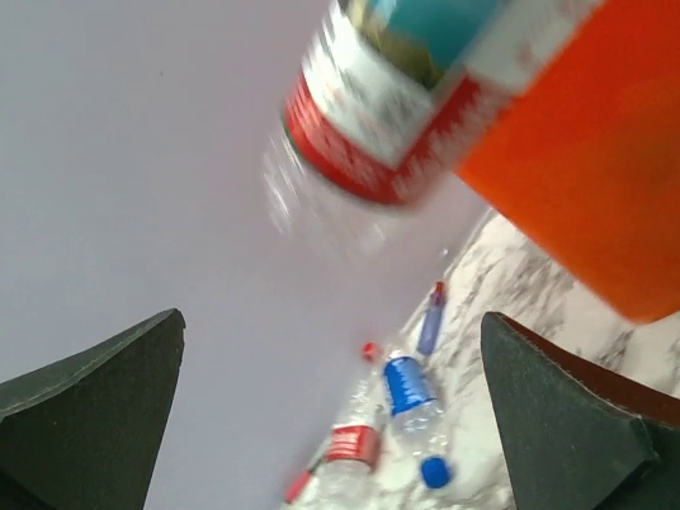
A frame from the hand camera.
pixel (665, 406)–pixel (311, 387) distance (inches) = 28.0
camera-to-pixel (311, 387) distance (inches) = 29.9
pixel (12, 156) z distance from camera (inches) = 23.2
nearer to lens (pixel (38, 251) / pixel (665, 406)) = pixel (665, 406)
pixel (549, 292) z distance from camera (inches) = 22.9
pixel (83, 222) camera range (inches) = 24.6
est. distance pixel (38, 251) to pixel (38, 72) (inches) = 8.3
